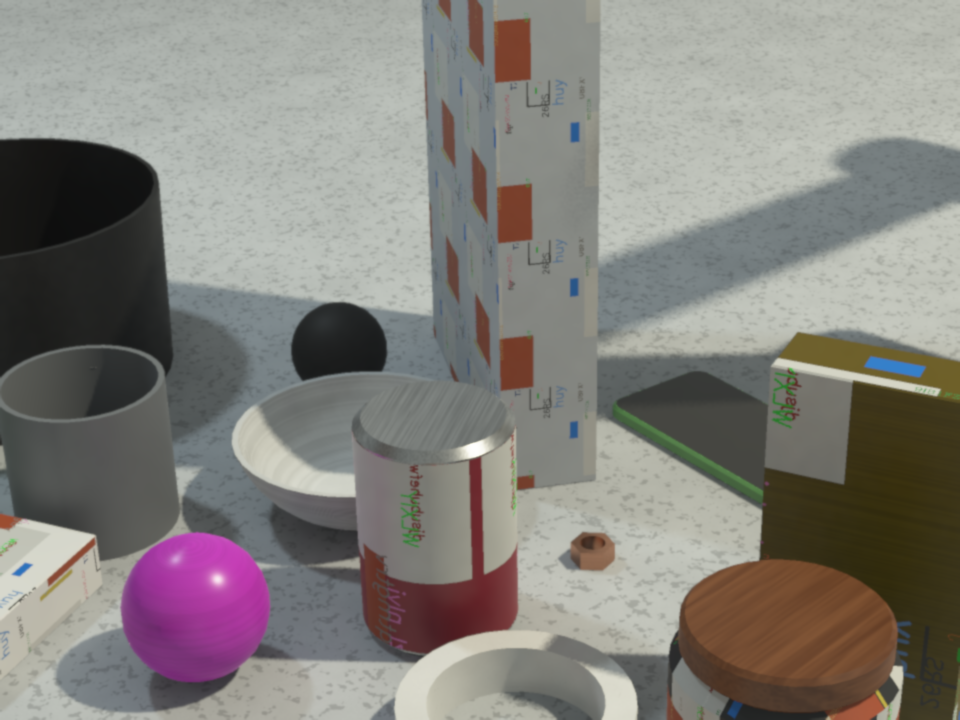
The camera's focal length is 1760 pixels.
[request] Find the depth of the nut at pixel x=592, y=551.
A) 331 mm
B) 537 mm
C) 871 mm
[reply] C) 871 mm
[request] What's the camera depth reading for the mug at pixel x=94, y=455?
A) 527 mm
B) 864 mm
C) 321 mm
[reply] B) 864 mm
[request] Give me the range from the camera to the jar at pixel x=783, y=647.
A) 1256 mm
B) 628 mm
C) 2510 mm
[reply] B) 628 mm
